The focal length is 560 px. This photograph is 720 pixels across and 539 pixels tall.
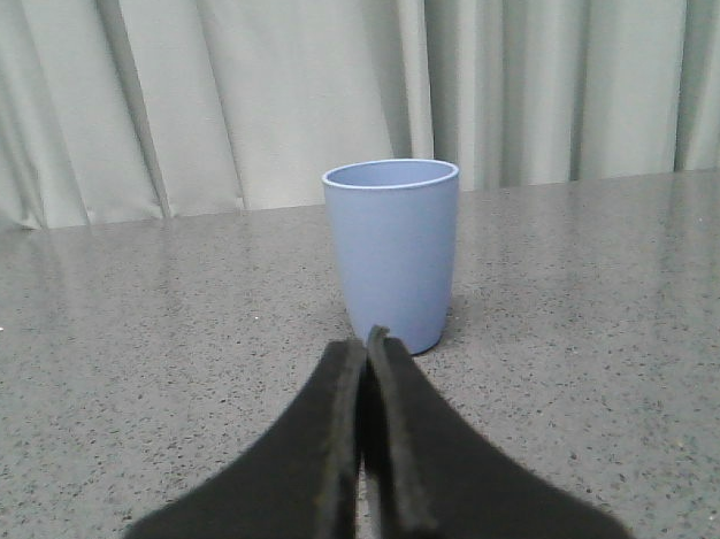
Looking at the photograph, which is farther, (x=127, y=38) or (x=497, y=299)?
(x=127, y=38)

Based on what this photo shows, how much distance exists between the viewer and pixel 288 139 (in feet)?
2.18

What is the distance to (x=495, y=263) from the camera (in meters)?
0.46

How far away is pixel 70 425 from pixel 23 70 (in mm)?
480

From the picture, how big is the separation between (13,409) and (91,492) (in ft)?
0.33

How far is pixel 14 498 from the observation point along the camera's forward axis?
24.7 cm

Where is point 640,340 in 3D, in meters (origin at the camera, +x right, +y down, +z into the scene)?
(0.162, 0.041, 0.330)

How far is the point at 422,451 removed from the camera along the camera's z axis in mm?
76

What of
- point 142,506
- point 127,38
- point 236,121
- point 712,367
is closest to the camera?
point 142,506

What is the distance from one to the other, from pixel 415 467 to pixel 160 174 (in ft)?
2.12

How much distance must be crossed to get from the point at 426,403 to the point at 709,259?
0.43m

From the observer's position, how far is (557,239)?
50.6cm

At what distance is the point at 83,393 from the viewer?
322 millimetres

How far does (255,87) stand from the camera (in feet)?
2.12

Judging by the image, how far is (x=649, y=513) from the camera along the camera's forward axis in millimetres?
214

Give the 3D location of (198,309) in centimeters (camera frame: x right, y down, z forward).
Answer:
(-11.9, 2.9, 41.8)

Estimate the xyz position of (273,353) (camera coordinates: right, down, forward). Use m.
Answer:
(-0.053, 0.051, 0.348)

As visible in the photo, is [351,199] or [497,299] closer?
[351,199]

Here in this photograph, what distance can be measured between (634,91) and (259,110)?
18.11 inches

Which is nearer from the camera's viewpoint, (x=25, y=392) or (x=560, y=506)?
(x=560, y=506)

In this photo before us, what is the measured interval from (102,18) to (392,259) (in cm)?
48.6

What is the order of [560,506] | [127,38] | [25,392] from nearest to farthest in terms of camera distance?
1. [560,506]
2. [25,392]
3. [127,38]

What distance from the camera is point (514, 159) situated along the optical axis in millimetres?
728
